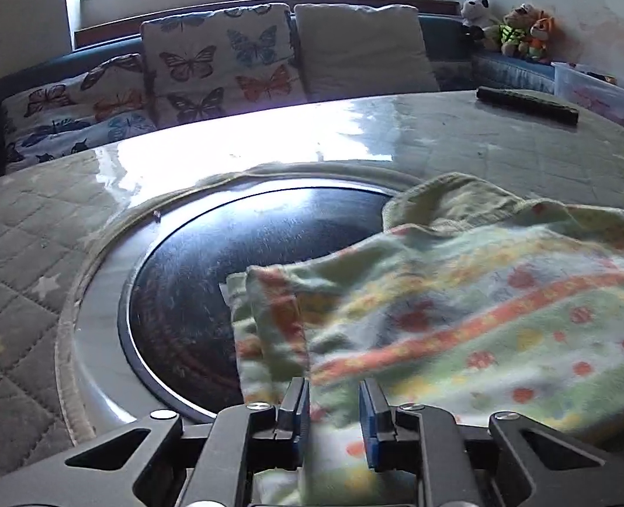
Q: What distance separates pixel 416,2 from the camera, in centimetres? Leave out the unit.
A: 221.9
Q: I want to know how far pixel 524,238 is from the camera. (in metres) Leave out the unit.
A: 0.248
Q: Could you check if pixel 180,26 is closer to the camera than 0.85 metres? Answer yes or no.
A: No
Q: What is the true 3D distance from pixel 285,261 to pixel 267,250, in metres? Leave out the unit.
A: 0.019
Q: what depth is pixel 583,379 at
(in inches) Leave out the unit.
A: 6.2
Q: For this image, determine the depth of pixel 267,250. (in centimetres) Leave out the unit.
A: 28.5
